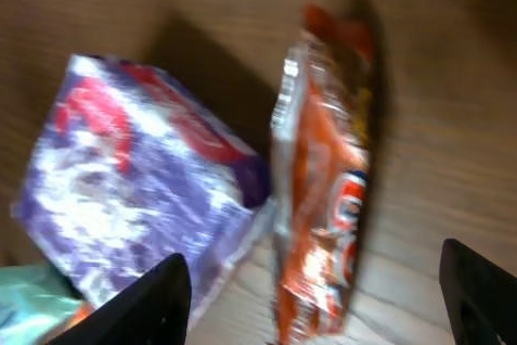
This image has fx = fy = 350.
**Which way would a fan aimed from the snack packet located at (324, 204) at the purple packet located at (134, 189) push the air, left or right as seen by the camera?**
Left

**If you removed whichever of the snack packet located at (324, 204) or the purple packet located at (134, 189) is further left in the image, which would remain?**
The snack packet

